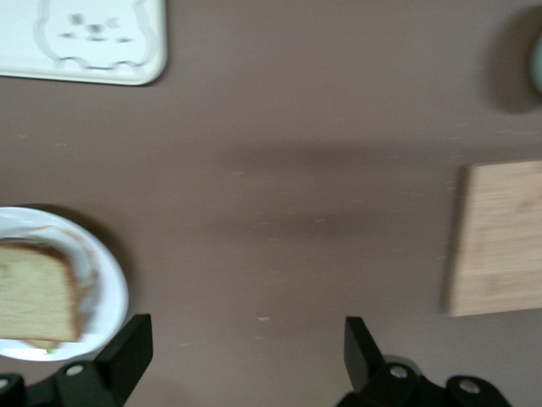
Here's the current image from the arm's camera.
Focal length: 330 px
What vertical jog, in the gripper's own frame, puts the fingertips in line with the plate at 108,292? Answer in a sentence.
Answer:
For the arm to point straight at the plate at 108,292, its up/down shift in the gripper frame is 8.6 cm down.
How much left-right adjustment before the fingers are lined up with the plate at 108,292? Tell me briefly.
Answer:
For the plate at 108,292: 20.2 cm to the left.
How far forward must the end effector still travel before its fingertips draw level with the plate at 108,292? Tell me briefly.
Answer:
Roughly 25.6 cm ahead of the tips.
